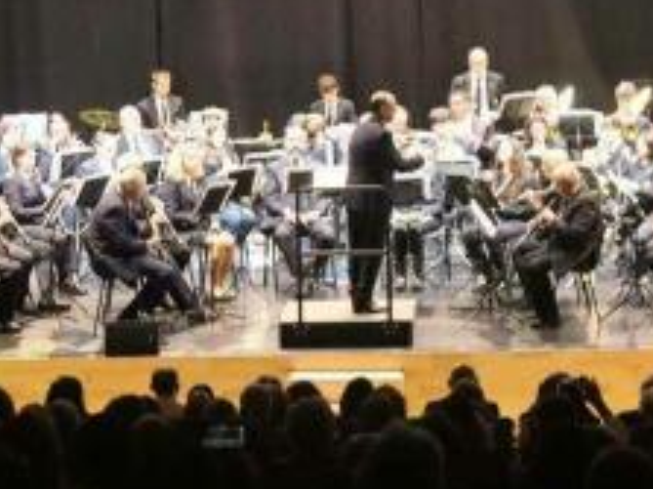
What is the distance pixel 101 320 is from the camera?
1495 centimetres

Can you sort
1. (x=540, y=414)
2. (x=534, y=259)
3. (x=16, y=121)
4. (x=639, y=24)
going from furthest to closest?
(x=639, y=24), (x=16, y=121), (x=534, y=259), (x=540, y=414)

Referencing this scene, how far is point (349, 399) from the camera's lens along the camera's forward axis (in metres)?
8.83

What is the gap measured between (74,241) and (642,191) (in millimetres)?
4584

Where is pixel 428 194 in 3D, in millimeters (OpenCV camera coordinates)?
(793, -385, 16393)

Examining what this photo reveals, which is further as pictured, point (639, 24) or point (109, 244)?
point (639, 24)

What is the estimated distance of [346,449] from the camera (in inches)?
276

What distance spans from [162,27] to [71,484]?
1518cm

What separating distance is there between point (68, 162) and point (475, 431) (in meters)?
10.2

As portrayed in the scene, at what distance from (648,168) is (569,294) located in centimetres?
110

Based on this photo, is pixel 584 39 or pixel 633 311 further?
pixel 584 39

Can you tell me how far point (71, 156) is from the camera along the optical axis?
674 inches

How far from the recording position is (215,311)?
1511 cm

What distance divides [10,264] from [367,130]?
2.59 m

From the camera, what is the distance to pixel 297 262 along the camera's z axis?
14726 millimetres

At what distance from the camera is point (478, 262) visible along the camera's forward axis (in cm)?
1513

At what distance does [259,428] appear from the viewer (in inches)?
317

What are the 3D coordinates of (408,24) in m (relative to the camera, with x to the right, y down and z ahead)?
(0.85, -2.28, 22.05)

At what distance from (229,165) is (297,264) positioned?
213 centimetres

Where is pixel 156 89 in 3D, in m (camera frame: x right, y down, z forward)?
(-1.53, -1.40, 19.28)

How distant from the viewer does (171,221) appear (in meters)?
15.1

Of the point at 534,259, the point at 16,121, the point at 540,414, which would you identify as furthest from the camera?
the point at 16,121
